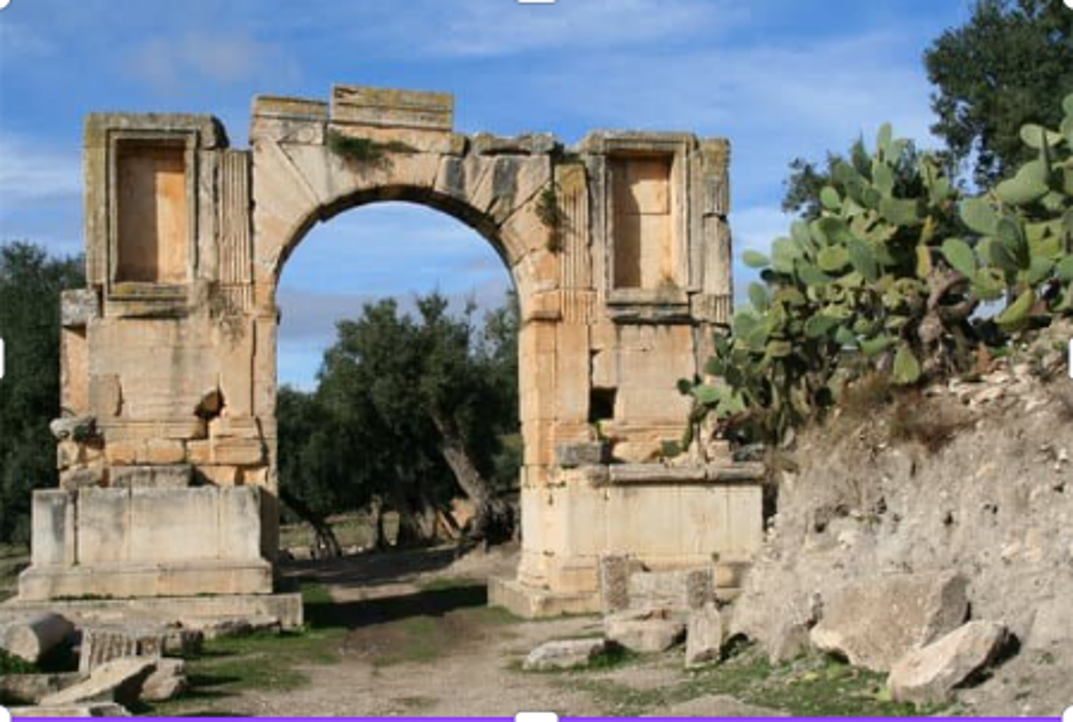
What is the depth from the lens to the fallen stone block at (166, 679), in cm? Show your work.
Opposite edges: (142, 684), (187, 684)
Actual size across the view ≈ 31.2 cm
Size in pixels = 187 − 142 = 45 px
Focal length ≈ 1470 px
Distance = focal length × actual size / size in pixels = 1470 × 31.2 / 45 = 1019.2 cm
